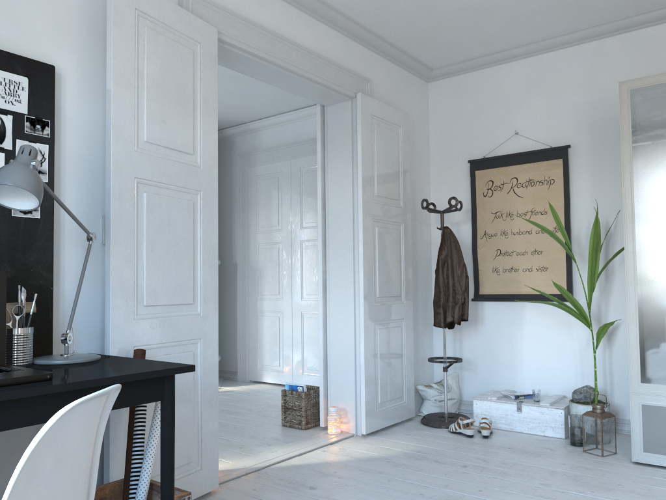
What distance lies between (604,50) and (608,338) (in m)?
2.03

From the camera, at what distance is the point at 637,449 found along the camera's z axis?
3.22 meters

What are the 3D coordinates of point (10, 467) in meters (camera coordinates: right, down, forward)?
(-1.21, 0.78, 2.17)

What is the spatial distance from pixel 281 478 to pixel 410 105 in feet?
9.98

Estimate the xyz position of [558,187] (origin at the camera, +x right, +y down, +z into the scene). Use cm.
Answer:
(165, -54, 422)

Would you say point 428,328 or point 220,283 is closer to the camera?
point 428,328

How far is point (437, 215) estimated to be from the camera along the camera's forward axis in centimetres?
486

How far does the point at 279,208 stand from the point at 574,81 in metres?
3.04

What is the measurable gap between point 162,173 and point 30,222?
607 millimetres

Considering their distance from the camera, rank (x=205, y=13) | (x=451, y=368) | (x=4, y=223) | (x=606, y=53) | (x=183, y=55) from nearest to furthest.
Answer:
(x=4, y=223) < (x=183, y=55) < (x=205, y=13) < (x=606, y=53) < (x=451, y=368)

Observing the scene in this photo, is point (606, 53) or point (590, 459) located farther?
point (606, 53)

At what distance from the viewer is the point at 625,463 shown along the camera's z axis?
10.6ft

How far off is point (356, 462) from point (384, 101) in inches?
103

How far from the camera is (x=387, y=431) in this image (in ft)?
13.2

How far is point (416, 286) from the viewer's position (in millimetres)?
4658

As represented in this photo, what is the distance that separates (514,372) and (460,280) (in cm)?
87

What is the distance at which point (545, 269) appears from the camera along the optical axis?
14.0 feet

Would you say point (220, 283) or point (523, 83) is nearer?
point (523, 83)

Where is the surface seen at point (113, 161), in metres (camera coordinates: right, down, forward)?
(-0.90, -0.41, 2.36)

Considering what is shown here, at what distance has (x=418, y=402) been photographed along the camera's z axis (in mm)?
4578

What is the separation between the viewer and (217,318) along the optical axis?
114 inches

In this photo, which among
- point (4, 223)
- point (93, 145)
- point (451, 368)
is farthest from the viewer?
point (451, 368)

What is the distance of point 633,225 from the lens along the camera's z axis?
327 centimetres
